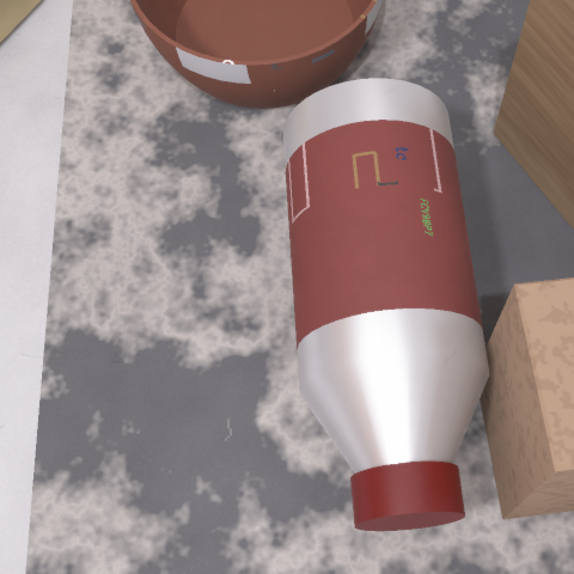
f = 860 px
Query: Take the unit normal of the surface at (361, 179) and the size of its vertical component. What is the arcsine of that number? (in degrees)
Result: approx. 80 deg
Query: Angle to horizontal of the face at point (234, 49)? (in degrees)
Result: approx. 0 deg
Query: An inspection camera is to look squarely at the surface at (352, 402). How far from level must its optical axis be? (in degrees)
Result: approx. 44 deg
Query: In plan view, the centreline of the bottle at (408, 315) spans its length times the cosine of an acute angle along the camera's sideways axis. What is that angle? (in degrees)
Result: approx. 87 deg
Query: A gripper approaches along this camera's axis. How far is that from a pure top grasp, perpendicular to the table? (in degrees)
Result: approx. 24 deg
